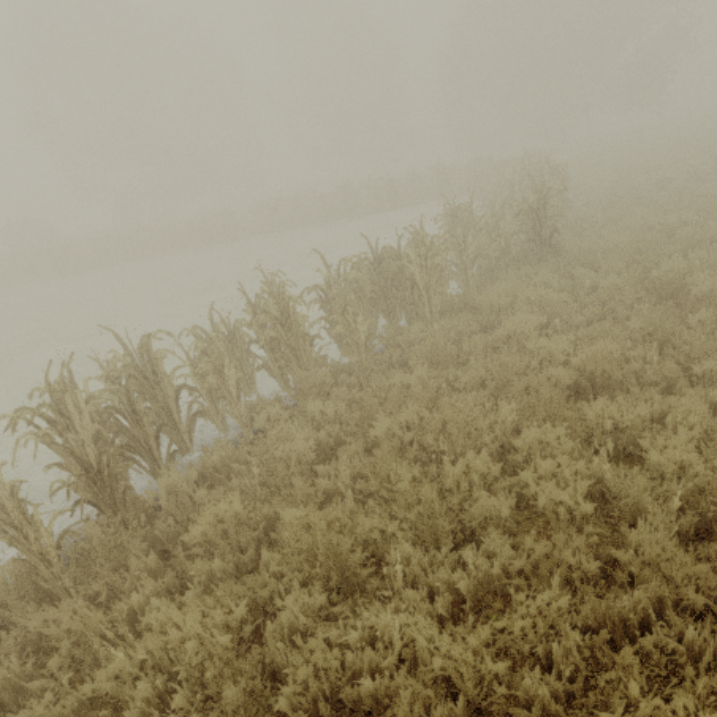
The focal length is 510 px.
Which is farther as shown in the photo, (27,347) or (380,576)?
(27,347)

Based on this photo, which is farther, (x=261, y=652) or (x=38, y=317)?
(x=38, y=317)

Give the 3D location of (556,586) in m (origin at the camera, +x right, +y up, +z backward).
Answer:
(1.40, -1.61, -3.33)

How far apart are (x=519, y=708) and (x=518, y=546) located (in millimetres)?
1454

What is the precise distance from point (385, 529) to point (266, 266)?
1956 cm

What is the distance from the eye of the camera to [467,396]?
258 inches

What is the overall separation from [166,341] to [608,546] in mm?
13848

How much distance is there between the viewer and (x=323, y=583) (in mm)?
4476

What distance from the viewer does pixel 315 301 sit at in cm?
949

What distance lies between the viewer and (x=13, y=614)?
4.70 m

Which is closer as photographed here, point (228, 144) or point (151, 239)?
point (151, 239)

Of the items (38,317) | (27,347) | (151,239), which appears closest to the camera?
(27,347)

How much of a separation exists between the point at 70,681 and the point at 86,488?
1.75 meters

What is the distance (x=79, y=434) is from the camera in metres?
5.93

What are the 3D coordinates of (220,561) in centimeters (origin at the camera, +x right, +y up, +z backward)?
(-124, -187, -459)

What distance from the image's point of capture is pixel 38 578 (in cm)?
479

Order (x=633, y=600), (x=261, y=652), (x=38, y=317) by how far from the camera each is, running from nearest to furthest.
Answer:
(x=633, y=600) → (x=261, y=652) → (x=38, y=317)

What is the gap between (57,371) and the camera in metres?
14.6

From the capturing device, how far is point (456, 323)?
8677mm

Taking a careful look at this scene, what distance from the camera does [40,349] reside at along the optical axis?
17.3 m

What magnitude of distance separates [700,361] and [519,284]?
3753 millimetres

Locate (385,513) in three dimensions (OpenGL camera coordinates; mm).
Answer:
(264, -1466, -4609)
